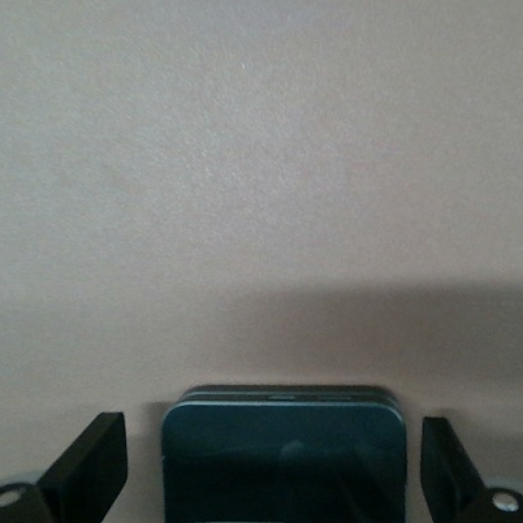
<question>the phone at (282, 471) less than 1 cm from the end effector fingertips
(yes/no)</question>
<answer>no</answer>
